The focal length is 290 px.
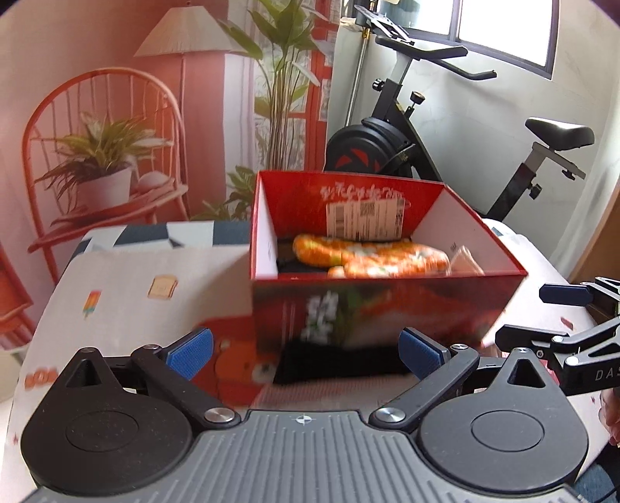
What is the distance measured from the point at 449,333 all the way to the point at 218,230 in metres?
0.407

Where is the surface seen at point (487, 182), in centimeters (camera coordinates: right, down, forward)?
(76.7, -33.4, 100.9)

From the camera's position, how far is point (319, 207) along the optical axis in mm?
436

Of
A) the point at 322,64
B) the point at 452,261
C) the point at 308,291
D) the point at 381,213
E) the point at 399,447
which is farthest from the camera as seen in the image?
the point at 322,64

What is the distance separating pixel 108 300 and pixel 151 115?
445 mm

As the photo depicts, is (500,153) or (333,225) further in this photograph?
(500,153)

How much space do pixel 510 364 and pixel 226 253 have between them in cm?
42.4

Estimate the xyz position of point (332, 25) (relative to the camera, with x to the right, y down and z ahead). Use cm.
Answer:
(8.5, -73.2, 67.3)

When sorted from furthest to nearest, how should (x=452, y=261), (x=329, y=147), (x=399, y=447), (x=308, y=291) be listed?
(x=329, y=147) → (x=452, y=261) → (x=308, y=291) → (x=399, y=447)

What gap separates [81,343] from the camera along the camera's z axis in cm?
28.0

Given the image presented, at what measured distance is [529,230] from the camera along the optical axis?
0.940 meters

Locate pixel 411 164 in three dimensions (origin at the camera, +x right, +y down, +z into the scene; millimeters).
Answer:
(406, -372, 1009)

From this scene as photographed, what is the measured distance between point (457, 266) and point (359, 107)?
4.150 feet

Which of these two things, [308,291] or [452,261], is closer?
[308,291]

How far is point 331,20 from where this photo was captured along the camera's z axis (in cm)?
65.7

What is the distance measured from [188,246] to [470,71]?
4.053 ft

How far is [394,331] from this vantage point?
28.4cm

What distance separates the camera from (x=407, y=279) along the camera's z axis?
23.8cm

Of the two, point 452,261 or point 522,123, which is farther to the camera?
point 522,123

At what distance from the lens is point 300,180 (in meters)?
0.408

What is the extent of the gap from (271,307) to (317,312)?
0.042m

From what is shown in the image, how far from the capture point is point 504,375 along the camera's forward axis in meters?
0.068

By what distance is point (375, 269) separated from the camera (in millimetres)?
345
